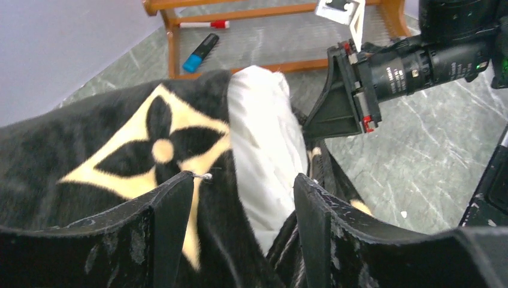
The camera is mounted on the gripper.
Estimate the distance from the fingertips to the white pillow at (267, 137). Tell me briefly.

0.095 m from the fingertips.

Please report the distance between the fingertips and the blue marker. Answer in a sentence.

I'd put it at 0.420 m.

